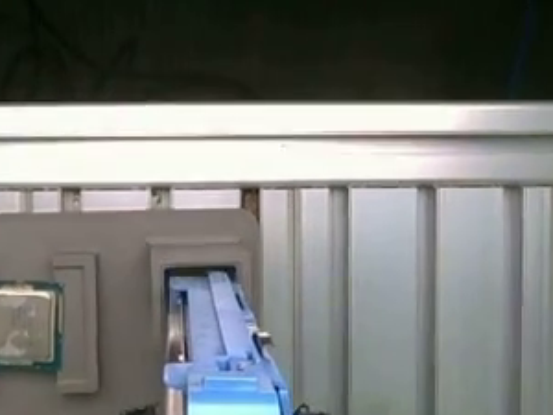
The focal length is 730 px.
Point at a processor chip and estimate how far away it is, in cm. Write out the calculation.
Pixel: (17, 314)
Edges: (17, 365), (19, 282)
Size in the image = sqrt((19 - 17)^2 + (365 - 282)^2) = 83 px
True size ≈ 3.5 cm
Depth = focal length * true size / size in the image = 730 * 3.5 / 83 = 30.8 cm
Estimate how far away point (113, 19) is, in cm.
113.3
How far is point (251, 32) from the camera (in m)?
1.140
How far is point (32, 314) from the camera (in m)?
0.303
